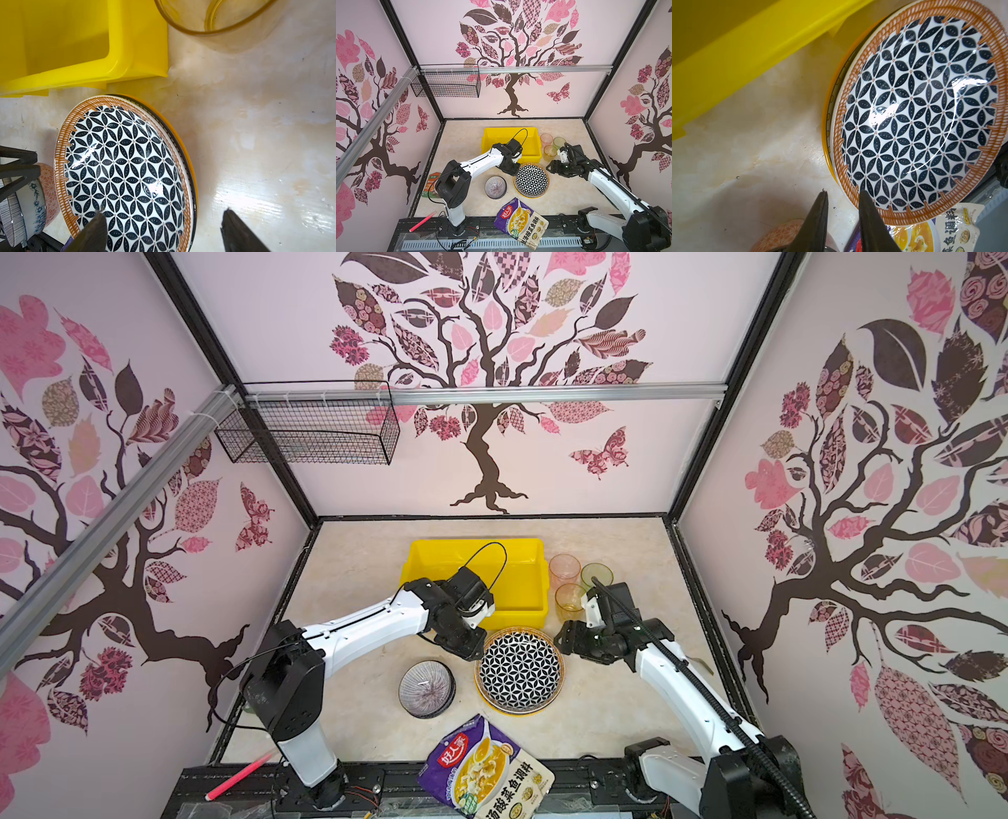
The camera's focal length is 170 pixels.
farther object (the spot at [30, 223] | the spot at [184, 177])	The spot at [30, 223]
the table at [297, 162] range from camera	15.6 cm
farther target (the spot at [79, 172], the spot at [168, 217])	The spot at [79, 172]
depth to the spot at [302, 58]	14.6 cm
straight-line distance the table at [297, 162] to the spot at [302, 58]	8.4 cm
the spot at [100, 202] z distance from camera	24.4 cm
depth to the spot at [125, 188]	22.5 cm
distance between the spot at [79, 172] and the spot at [30, 223]	10.2 cm
